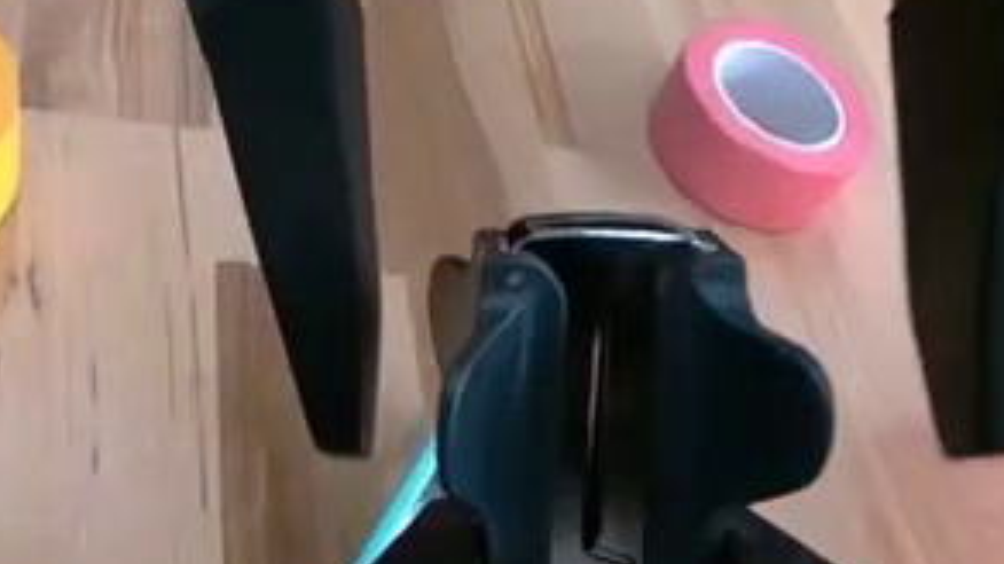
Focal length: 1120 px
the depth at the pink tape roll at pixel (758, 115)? Roughly 32.4 cm from the viewpoint.
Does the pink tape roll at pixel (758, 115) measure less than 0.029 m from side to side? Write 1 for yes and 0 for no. 0
